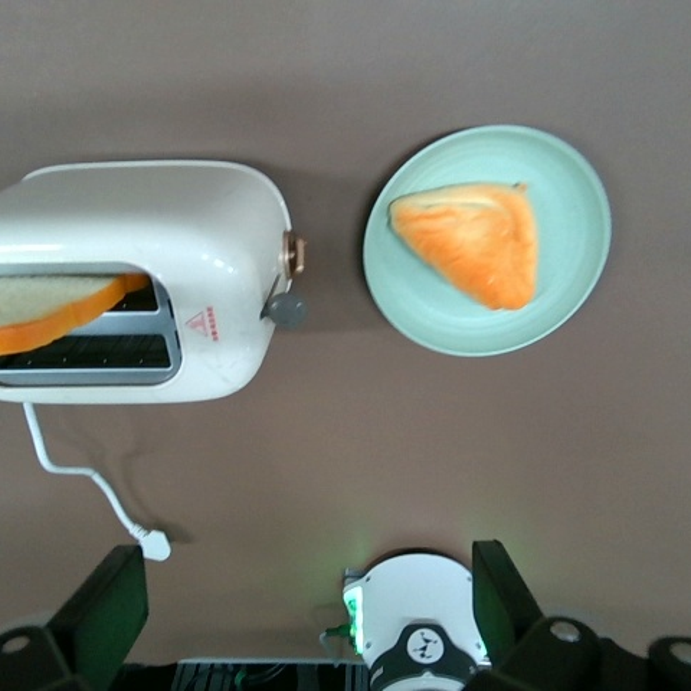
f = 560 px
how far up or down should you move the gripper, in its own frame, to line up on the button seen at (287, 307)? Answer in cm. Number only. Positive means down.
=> -5.2
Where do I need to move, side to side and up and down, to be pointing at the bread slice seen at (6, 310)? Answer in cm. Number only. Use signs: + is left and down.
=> 17.0, -5.5
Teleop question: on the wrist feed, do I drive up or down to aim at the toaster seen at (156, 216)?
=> up
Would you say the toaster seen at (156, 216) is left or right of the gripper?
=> left
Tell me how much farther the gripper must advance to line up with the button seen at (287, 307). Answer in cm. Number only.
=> 20.5
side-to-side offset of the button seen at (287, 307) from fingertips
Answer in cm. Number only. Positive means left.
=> 3.0
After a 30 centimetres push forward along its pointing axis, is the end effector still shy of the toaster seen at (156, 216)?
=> No.
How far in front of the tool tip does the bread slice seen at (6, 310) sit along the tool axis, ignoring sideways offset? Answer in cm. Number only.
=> 14.0
